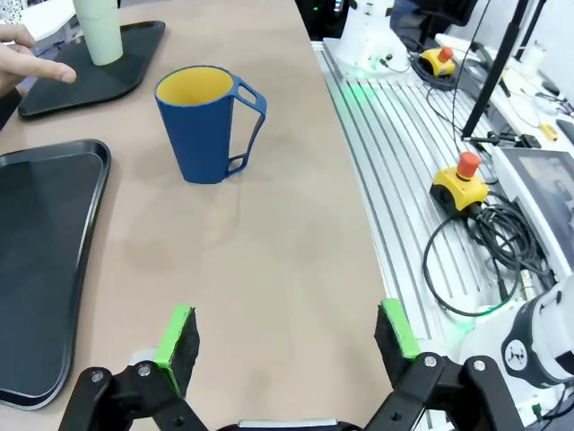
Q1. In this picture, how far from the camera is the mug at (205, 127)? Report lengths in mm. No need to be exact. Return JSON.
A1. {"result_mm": 285}

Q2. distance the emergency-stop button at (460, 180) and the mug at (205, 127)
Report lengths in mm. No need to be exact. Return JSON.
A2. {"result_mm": 447}

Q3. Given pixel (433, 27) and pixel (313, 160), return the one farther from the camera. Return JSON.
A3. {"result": "pixel (433, 27)"}

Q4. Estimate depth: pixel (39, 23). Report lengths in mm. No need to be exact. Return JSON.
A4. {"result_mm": 755}

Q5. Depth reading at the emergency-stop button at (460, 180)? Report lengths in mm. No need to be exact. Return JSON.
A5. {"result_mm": 515}

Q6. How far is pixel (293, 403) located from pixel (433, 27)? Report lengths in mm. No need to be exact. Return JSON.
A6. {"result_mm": 3145}

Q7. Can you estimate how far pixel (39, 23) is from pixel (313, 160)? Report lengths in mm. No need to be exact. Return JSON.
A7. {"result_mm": 1167}

